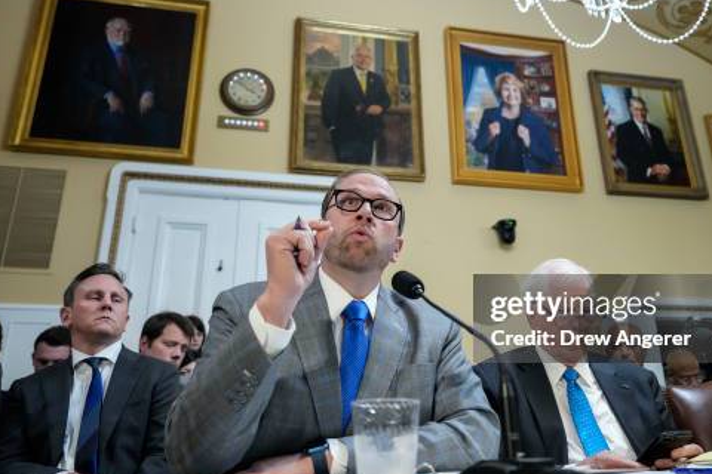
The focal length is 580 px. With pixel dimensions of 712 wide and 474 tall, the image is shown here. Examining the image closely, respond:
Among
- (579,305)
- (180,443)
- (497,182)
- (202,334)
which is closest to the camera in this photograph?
(180,443)

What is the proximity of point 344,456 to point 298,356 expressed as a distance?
0.93 ft

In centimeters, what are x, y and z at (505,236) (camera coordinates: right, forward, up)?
(111, 429, 1)

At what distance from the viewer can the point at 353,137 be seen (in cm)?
437

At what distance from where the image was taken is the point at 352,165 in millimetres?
4295

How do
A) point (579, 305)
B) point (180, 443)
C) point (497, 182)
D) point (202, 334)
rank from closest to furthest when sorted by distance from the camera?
point (180, 443)
point (579, 305)
point (202, 334)
point (497, 182)

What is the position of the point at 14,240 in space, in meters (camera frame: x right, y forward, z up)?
(-2.17, 3.85, -0.02)

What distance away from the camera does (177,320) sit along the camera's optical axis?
3.45m

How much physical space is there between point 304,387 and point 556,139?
12.8ft

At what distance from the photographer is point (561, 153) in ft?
15.2

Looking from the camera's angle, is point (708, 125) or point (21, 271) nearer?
point (21, 271)

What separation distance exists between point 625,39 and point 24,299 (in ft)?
17.3

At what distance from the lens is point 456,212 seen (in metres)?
4.34

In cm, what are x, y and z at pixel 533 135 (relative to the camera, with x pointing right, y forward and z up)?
(144, 464, 83)

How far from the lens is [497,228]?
4333 mm

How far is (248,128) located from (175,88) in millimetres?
608

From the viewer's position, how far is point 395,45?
473cm

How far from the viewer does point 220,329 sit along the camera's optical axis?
1.45 m

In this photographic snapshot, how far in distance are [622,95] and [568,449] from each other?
154 inches

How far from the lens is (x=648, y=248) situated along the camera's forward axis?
451 centimetres

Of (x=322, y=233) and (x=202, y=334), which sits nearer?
(x=322, y=233)

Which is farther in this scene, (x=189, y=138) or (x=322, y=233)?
(x=189, y=138)

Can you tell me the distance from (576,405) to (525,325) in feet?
2.23
